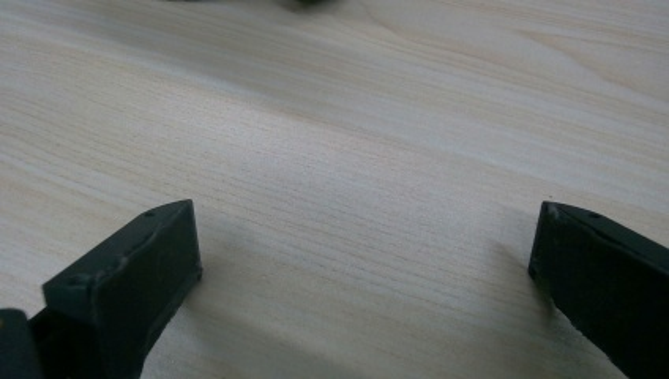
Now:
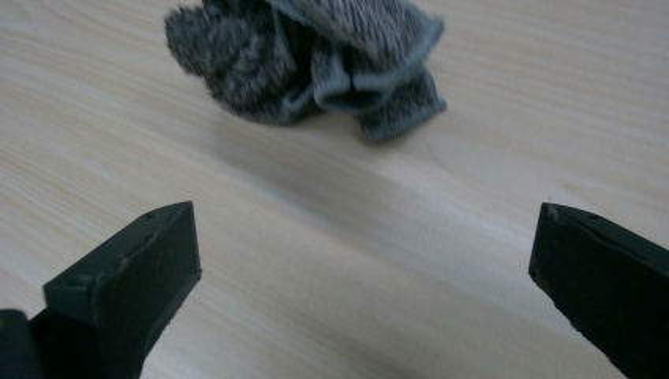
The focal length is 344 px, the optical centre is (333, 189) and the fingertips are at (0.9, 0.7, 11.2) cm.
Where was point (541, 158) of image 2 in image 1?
[496, 10]
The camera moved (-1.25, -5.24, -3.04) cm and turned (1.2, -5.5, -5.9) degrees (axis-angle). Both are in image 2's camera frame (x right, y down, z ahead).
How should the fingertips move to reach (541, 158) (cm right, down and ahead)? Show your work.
Match in image 1: (496, 10)
Lens distortion: small
With the camera's turn undone = (496, 10) rotated by (-1.2, 5.5, 5.9) degrees = (555, 30)
Shift in y = 30 - 158 = -128 px
Pixels from centre = 30 - 189 = -159 px
Depth = (focal length * move down - pixels from centre * move ahead) / shift = (344 * (-5.24) - (-159) * (-3.04)) / (-128) = (-1802.56 - 483.36) / (-128) = -2285.92 / (-128) = 17.9 cm
Right of the camera = (x - centre x) * depth / focal length = (541 - 333) * 17.9 / 344 = 10.8 cm
Down from the camera = (y - centre y) * depth / focal length = (158 - 189) * 17.9 / 344 = -1.6 cm
Offset = (right, down, depth) - fingertips = (10.8, -1.6, 17.9) - (0.9, 0.7, 11.2) = (9.9, -2.3, 6.7) cm
Would the fingertips close on that exact spot? no
